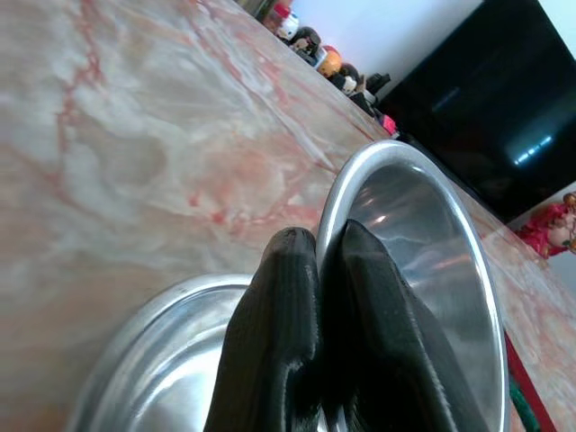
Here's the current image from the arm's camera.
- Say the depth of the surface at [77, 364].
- 15.9 centimeters.
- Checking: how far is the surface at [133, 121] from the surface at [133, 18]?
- 17.8 centimeters.
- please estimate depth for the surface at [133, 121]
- 28.6 centimeters.
